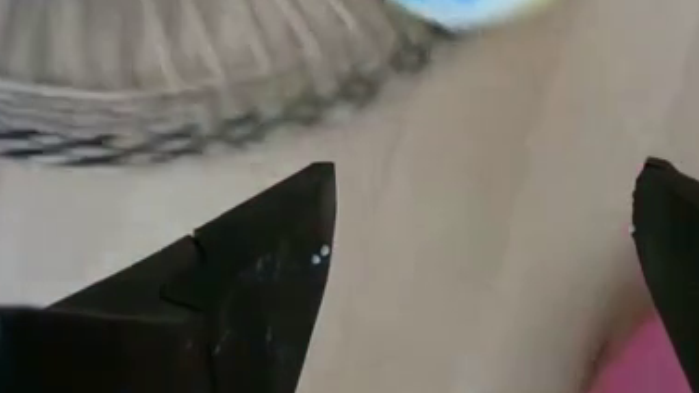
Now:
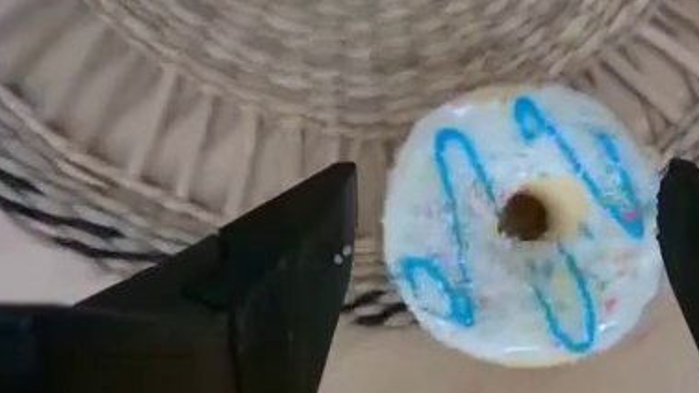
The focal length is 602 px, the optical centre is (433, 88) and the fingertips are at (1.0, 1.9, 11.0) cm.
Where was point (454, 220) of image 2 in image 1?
out of view
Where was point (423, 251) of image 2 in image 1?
out of view
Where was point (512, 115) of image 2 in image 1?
out of view
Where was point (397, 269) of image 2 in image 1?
out of view
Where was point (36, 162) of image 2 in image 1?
[96, 119]
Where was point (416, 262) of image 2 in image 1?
out of view
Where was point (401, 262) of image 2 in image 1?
out of view
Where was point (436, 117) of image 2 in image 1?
out of view
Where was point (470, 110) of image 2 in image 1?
out of view
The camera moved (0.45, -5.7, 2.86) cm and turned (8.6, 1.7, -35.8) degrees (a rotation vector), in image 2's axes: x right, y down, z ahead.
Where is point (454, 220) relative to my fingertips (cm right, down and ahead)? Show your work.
Same point in image 1: out of view, so can't triangulate
Depth ~ 16.7 cm
Right of the camera = (x - centre x) * depth / focal length = (454 - 433) * 16.7 / 602 = 0.6 cm
Down from the camera = (y - centre y) * depth / focal length = (220 - 88) * 16.7 / 602 = 3.7 cm
Offset = (right, down, depth) - fingertips = (0.6, 3.7, 16.7) - (1.0, 1.9, 11.0) = (-0.4, 1.8, 5.7) cm
Between the fingers? no
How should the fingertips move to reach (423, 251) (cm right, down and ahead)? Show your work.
Same point in image 1: out of view, so can't triangulate
Depth ~ 16.6 cm
Right of the camera = (x - centre x) * depth / focal length = (423 - 433) * 16.6 / 602 = -0.3 cm
Down from the camera = (y - centre y) * depth / focal length = (251 - 88) * 16.6 / 602 = 4.5 cm
Offset = (right, down, depth) - fingertips = (-0.3, 4.5, 16.6) - (1.0, 1.9, 11.0) = (-1.3, 2.6, 5.6) cm
Between the fingers? no
